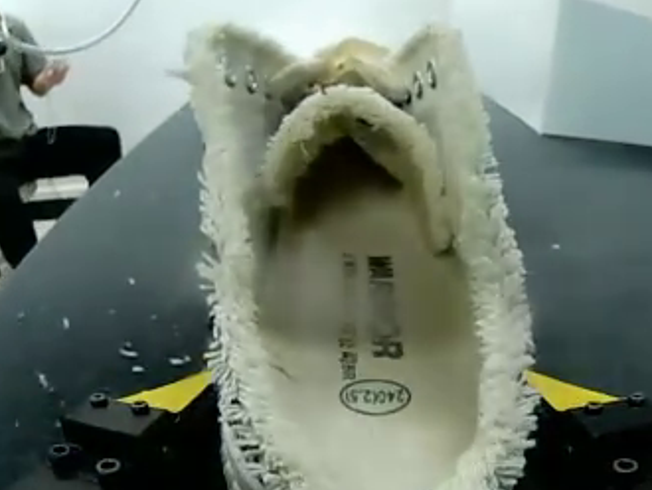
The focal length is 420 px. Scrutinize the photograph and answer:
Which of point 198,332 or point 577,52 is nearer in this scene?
point 198,332

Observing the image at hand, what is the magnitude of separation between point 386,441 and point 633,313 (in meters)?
0.135

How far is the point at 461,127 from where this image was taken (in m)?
0.105

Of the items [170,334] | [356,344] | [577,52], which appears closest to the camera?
[356,344]

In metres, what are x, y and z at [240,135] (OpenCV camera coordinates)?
(-0.025, -0.031, 0.116)

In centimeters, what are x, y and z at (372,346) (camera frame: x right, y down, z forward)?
(1.2, 2.8, 11.3)

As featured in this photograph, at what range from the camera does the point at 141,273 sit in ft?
0.589

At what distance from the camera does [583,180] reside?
264 millimetres

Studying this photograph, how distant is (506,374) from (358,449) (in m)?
0.036

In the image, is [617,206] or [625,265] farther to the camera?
[617,206]

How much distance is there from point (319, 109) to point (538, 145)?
11.23 inches

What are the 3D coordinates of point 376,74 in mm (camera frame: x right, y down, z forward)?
(21, -73, 169)

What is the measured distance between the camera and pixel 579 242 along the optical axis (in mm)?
195

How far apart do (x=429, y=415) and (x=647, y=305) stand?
0.136 meters

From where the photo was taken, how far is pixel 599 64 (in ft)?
1.006

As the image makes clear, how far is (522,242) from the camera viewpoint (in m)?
0.197

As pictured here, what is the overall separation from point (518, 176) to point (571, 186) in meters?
0.041

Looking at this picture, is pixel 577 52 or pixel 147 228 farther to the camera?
pixel 577 52

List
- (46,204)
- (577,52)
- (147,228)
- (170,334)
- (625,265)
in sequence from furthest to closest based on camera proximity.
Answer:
(46,204) → (577,52) → (147,228) → (625,265) → (170,334)

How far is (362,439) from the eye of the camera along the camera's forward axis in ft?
0.284

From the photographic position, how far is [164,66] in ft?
4.647

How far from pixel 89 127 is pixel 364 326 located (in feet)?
4.464

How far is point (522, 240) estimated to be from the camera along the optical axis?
0.651ft
